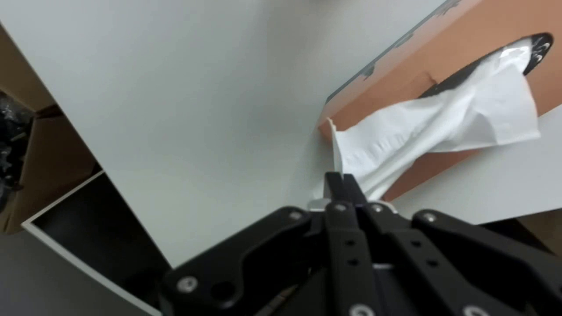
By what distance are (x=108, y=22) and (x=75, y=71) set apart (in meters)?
0.104

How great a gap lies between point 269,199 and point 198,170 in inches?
5.01

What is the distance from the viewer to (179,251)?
63.0 cm

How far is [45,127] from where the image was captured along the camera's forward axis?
96.8cm

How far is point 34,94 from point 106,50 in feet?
2.138

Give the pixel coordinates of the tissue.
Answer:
(443,120)

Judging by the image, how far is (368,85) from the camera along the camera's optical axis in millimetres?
305

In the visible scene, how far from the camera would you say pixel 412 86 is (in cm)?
29.0

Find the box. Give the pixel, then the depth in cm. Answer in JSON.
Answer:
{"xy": [465, 37], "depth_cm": 26.5}

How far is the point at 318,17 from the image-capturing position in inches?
15.62

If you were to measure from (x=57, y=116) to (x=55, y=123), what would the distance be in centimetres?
2.6

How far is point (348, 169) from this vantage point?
181mm

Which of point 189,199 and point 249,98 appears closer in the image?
point 249,98

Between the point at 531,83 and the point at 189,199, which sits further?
the point at 189,199

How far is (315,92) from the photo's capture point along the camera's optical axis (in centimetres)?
43.7

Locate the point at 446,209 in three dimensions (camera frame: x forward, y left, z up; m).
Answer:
(0.468, -0.237, -0.073)

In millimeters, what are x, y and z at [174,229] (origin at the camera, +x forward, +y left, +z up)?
(606, 203, -132)

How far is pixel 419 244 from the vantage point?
0.098m

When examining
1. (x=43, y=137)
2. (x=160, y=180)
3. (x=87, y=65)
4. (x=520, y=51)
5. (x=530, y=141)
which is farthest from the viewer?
(x=43, y=137)
